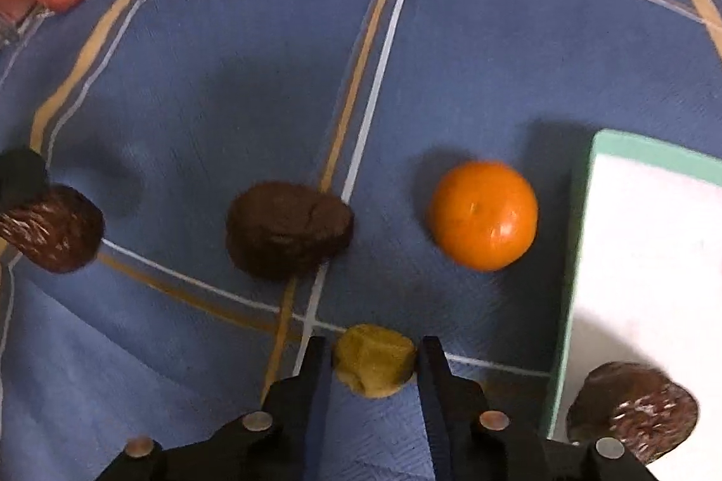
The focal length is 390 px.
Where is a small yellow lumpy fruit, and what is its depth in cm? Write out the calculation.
Location: (374, 359)
Edge pixels: (365, 397), (380, 326)
Size in the image = sqrt((380 - 365)**2 + (397 - 326)**2) = 73 px
True size ~ 2.3 cm
Distance = focal length * true size / size in the image = 390 * 2.3 / 73 = 12.3 cm
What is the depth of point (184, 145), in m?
0.166
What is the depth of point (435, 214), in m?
0.122
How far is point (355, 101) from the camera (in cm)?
15.8
